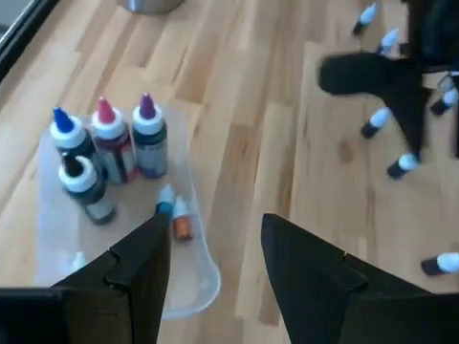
<question>Which way should I jog the tool to line it up with the tiny dark-topped food coloring bottle at pixel <82, 182>, left or right?</question>
<answer>Left.</answer>
<question>Which way should I jog the tool to line it up with the white cap at pixel <452, 262>, left or right?</question>
<answer>Right.</answer>
<question>Which way should I jog the tool to line it up with the small food coloring bottle at pixel <112, 138>, left or right?</question>
<answer>Left.</answer>
